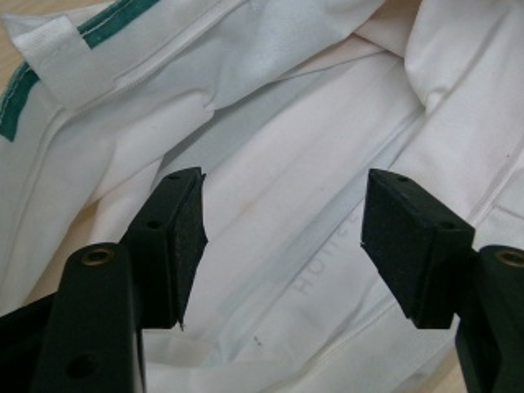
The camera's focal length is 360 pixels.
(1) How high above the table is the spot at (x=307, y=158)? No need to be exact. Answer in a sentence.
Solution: It's 0 centimeters up.
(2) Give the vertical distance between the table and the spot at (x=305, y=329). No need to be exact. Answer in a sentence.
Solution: It's 3 centimeters up.
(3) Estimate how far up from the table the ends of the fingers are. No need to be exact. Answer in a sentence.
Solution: The drop is 10 centimeters.
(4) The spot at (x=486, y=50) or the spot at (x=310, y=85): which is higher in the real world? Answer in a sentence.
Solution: It's the spot at (x=486, y=50).
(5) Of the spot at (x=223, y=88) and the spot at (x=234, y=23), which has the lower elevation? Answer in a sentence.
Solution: It's the spot at (x=223, y=88).
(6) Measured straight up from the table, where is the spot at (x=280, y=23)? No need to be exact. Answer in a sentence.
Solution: It's 5 centimeters up.
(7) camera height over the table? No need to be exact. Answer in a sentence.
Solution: The camera is at 20 centimeters.
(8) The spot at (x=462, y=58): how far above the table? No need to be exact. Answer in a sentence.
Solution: It's 3 centimeters up.
